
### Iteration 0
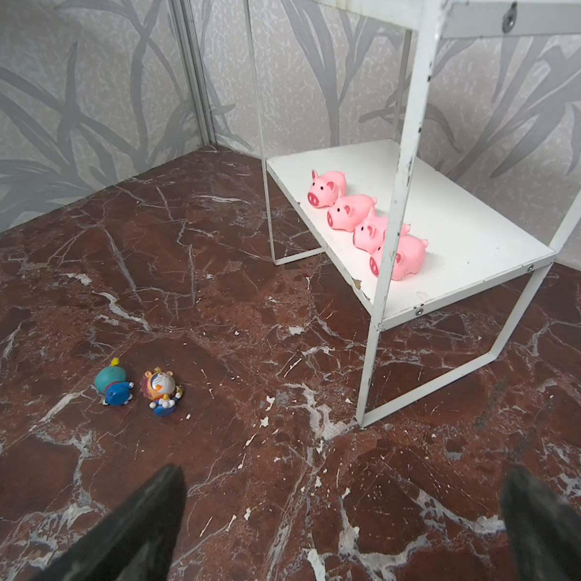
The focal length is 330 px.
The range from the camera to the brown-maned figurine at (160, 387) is 0.353 metres.

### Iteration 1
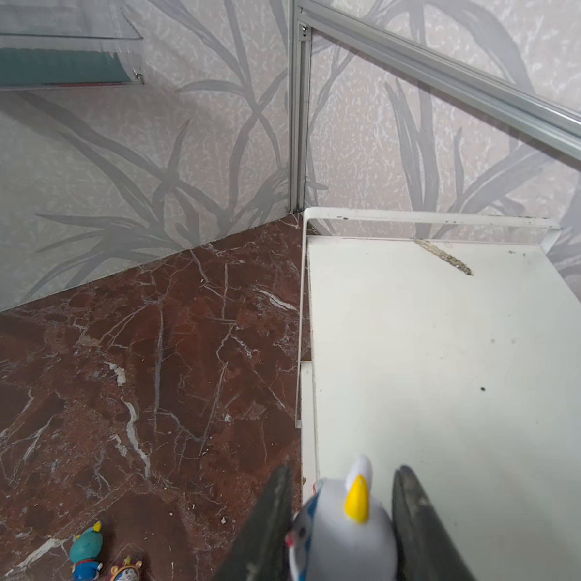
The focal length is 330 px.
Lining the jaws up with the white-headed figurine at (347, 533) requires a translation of 0.003 metres right and 0.002 metres down.
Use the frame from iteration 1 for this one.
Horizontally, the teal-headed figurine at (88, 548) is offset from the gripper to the left.
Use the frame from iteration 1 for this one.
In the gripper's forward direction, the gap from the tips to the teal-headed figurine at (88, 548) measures 0.143 metres.
